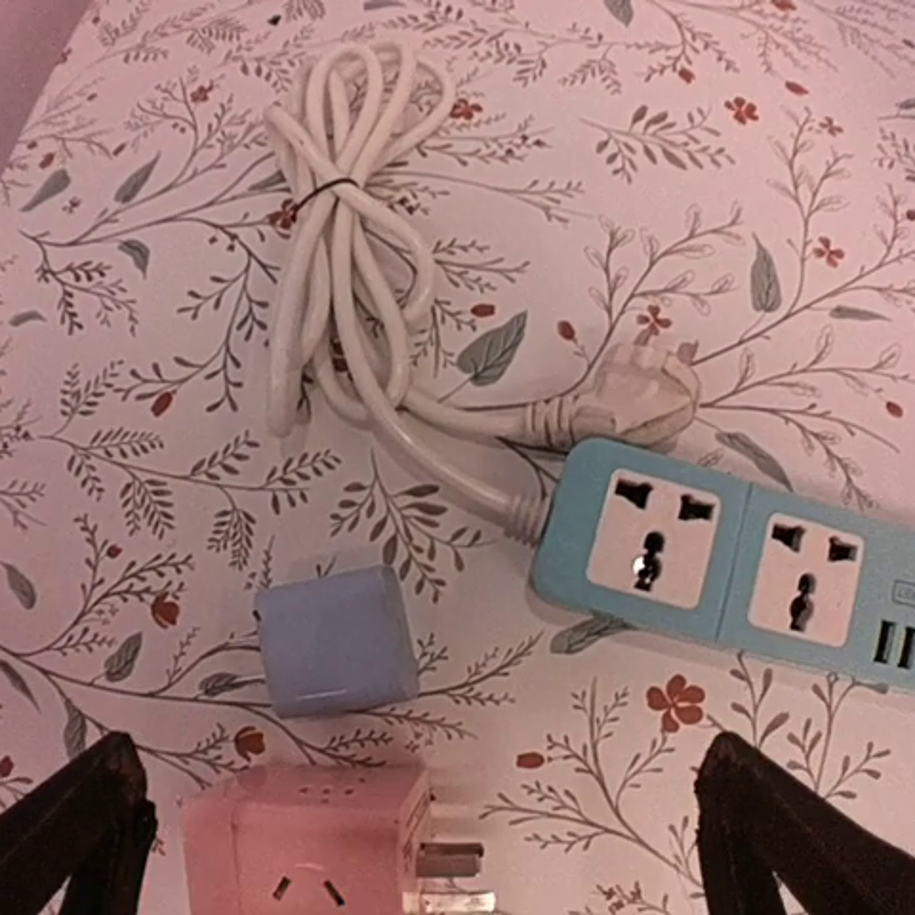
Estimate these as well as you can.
If a divider were set up midway between the turquoise power strip at (664, 544) and the blue block at (338, 656), which compartment would the turquoise power strip at (664, 544) end up in, from the camera's view: left or right?
1. left 2. right
-> 2. right
Would shifting the gripper to the right, as the camera sees it, shrink its sideways misalignment with the turquoise power strip at (664, 544)?
1. yes 2. no
-> 1. yes
